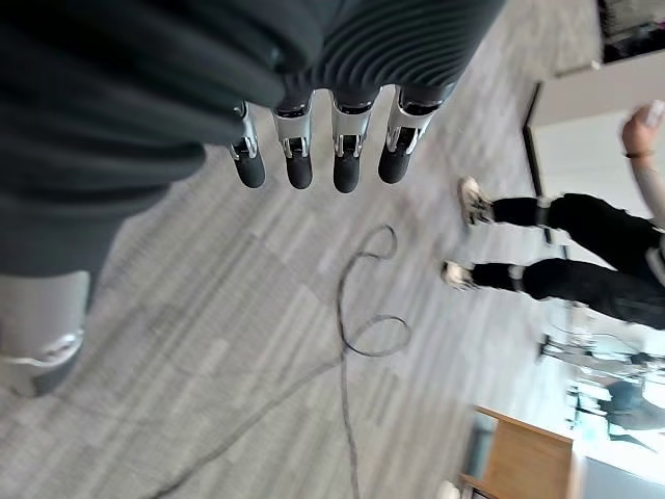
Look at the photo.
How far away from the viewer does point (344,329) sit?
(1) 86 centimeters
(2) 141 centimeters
1
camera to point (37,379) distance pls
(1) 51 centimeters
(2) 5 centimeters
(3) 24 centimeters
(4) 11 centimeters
4
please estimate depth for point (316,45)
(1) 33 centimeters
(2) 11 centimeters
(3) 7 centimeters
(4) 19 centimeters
3
